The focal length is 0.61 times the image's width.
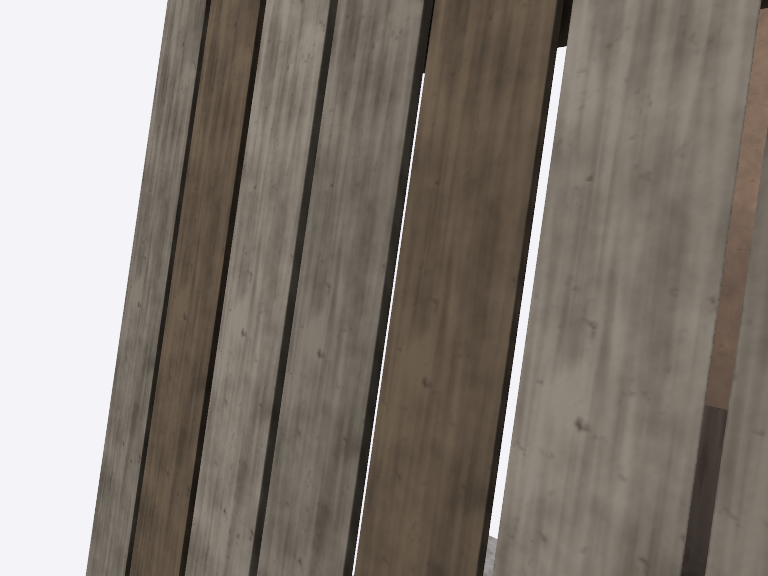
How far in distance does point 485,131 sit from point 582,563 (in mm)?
413

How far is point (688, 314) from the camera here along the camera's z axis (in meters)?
0.37

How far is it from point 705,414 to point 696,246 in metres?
1.69

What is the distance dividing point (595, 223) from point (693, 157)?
0.09 metres

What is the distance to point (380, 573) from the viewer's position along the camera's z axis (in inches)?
20.57

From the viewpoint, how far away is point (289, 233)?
2.162 ft

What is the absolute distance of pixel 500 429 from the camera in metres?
0.47

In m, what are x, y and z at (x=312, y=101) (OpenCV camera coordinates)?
(-0.099, -0.258, 0.654)

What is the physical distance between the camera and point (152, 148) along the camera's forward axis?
0.91 m

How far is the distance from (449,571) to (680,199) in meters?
0.41

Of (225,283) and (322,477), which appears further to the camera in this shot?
(225,283)

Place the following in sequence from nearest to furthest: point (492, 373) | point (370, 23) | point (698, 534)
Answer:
point (492, 373) → point (370, 23) → point (698, 534)

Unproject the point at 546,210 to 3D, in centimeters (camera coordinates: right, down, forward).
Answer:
(15.4, -7.3, 44.7)

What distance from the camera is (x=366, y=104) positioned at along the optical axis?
1.949ft

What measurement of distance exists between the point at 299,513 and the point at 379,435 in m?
0.17

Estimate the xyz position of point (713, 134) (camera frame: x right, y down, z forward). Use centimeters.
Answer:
(26.0, -12.1, 37.4)

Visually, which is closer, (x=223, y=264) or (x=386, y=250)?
(x=386, y=250)

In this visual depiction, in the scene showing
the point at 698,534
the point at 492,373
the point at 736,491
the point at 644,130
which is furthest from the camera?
the point at 698,534

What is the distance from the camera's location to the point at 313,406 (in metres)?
0.60

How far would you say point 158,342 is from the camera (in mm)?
842

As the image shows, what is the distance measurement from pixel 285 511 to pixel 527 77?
589 millimetres

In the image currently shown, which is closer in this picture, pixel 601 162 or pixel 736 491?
pixel 736 491

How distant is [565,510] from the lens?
0.41 meters
